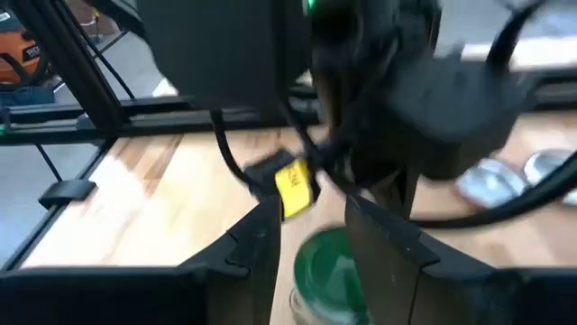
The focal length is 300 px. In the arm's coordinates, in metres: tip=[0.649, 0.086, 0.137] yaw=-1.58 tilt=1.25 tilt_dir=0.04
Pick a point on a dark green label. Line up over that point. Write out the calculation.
Dark green label: at (331, 272)
Where the gripper would land: (319, 252)
Error right in the image: about 0.004 m
Error up in the image: about -0.009 m
Image right, in the arm's axes = (cos(yaw), sin(yaw)) = (cos(-1.58), sin(-1.58)) = (-0.009, -1.000)
Image up, in the arm's axes = (-sin(yaw), cos(yaw)) = (1.000, -0.009)
Move = error right * image right + error up * image up = 0.004 * (-0.009, -1.000) + (-0.009) * (1.000, -0.009) = (-0.009, -0.004) m
Target = tip + move = (0.649, 0.086) + (-0.009, -0.004) = (0.640, 0.082) m
Length of the move = sqrt((-0.009)^2 + (-0.004)^2) = 0.010 m
Lined up before moving (within 0.02 m)? 0.010 < 0.02, so yes
